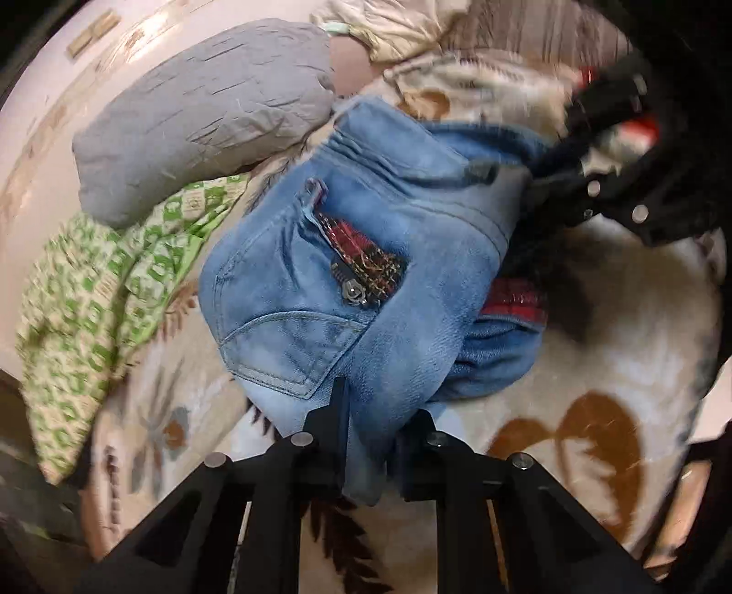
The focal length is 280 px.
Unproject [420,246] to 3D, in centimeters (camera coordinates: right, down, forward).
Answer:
(2.5, -3.0, 12.2)

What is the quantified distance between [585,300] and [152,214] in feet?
1.865

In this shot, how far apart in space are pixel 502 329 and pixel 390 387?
55 millimetres

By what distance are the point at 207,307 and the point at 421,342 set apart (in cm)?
14.0

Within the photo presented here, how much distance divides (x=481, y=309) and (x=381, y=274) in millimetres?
47

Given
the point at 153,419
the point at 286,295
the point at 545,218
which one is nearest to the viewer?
the point at 545,218

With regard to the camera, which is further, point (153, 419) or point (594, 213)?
point (153, 419)

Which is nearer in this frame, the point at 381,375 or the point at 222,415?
the point at 381,375

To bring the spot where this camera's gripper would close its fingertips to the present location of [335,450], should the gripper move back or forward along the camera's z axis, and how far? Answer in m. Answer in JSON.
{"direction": "back", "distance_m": 0.055}

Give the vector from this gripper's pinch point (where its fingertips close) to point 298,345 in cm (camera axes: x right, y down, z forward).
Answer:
(-3.2, -2.0, 0.2)

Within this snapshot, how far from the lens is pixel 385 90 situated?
1.366 ft

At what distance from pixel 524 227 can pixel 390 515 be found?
0.547ft

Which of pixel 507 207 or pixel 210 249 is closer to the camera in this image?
pixel 507 207

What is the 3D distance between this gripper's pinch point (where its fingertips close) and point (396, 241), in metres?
0.071

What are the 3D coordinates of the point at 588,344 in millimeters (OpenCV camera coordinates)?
(128, 17, 123)

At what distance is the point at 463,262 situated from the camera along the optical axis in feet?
0.350

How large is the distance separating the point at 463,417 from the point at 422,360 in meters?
0.060

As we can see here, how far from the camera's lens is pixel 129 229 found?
354 mm

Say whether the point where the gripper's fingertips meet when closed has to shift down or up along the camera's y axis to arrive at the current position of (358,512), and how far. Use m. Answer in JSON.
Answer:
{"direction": "down", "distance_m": 0.077}

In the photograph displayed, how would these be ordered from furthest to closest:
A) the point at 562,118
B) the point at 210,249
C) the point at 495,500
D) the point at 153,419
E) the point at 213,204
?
the point at 213,204 → the point at 210,249 → the point at 153,419 → the point at 562,118 → the point at 495,500

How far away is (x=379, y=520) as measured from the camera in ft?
0.407

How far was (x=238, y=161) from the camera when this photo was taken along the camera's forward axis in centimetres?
38.4

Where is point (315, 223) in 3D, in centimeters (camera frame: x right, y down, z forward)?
(-2.8, -5.2, 15.3)

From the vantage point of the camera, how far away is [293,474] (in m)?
0.064

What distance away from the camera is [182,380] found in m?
0.239

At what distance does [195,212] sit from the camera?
0.373 meters

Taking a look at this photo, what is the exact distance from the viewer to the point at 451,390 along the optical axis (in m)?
0.126
